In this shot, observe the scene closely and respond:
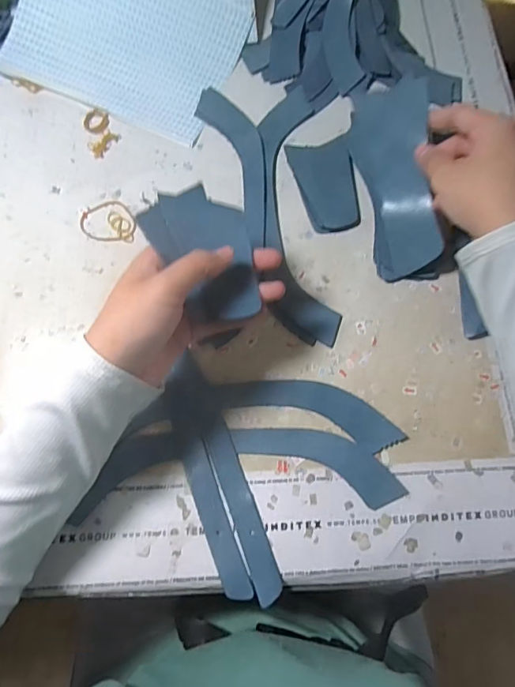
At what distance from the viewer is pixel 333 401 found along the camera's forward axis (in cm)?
34.8

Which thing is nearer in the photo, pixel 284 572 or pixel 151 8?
pixel 284 572

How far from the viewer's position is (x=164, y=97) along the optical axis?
429 mm

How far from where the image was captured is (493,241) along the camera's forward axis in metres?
0.28

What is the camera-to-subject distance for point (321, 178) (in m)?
0.40

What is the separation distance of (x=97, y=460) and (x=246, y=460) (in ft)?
0.35

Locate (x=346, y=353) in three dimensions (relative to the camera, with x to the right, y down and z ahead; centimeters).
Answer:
(7.0, 0.8, 36.1)

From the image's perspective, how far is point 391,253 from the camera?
367 mm

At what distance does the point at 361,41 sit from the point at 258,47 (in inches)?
3.88

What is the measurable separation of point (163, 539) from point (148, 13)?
461 millimetres

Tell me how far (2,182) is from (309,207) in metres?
0.27

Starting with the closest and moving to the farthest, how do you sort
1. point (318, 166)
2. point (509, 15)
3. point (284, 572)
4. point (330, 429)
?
point (284, 572), point (330, 429), point (318, 166), point (509, 15)

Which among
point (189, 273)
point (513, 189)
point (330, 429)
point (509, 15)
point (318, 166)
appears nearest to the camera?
point (189, 273)

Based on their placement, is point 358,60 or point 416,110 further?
point 358,60

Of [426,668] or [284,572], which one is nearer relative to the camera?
[284,572]

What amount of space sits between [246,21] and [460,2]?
0.729 feet

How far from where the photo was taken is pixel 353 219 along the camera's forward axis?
1.290ft

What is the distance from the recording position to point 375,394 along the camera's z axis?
0.35 metres

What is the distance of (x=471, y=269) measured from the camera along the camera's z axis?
1.002 feet

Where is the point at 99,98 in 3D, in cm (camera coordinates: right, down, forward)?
(-14.7, -22.8, 42.6)

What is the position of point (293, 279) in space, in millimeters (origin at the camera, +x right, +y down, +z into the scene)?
(30, -53, 379)

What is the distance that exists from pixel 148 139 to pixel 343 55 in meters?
0.20

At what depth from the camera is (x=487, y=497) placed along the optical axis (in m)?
0.32
